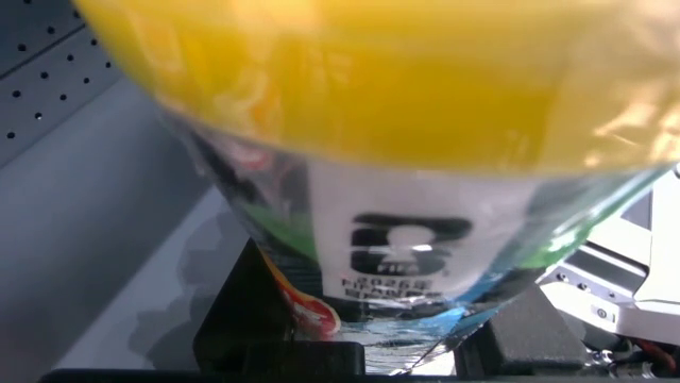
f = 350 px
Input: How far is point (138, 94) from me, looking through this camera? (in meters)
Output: 0.330m
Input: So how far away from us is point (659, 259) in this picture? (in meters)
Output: 0.361m
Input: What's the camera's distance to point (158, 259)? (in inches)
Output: 9.9in
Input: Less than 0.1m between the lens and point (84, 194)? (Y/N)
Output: N
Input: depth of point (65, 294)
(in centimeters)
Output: 23.4cm
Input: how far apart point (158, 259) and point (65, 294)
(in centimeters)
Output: 6.1cm
